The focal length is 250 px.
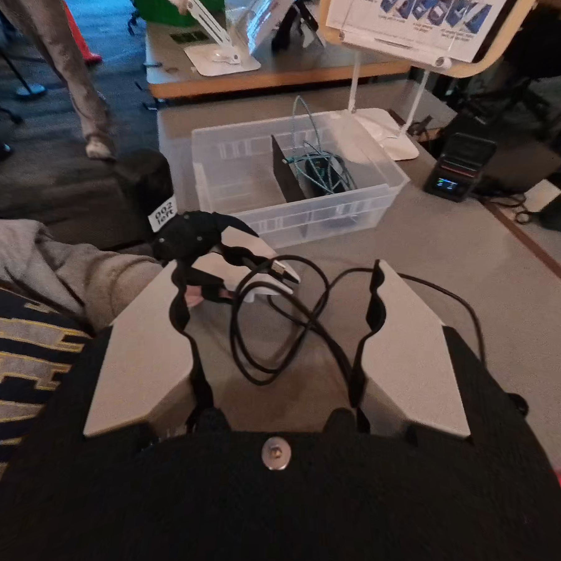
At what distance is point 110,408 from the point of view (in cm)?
6.2

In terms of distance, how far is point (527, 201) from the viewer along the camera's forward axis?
484 mm

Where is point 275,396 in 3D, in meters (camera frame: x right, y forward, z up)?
(-0.006, 0.296, -0.136)

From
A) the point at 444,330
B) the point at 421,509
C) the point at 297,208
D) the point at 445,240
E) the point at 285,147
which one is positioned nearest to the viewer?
the point at 421,509

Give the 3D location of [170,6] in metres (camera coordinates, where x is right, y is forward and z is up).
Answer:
(-0.359, 0.812, 0.897)

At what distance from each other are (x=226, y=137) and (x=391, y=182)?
0.931 ft

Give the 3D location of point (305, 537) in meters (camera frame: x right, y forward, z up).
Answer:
(0.004, 0.040, -0.041)

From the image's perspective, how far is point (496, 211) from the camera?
18.42 inches

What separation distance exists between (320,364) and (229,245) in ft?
0.601

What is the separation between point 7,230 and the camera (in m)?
0.289

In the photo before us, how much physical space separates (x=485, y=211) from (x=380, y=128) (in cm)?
30.5

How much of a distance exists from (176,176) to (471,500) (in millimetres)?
580

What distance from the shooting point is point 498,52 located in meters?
0.388

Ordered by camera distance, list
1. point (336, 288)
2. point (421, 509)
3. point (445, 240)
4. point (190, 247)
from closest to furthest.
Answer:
1. point (421, 509)
2. point (190, 247)
3. point (336, 288)
4. point (445, 240)

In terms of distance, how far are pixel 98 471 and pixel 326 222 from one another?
375mm

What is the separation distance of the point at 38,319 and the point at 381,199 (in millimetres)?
448

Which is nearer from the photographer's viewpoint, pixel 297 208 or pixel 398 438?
pixel 398 438

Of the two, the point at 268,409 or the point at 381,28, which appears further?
the point at 381,28

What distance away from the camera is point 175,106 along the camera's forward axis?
0.658m

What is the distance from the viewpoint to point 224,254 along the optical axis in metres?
0.276

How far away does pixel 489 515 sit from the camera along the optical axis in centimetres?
4.5

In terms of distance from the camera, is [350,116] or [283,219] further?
[350,116]

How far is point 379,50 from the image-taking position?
1.479ft
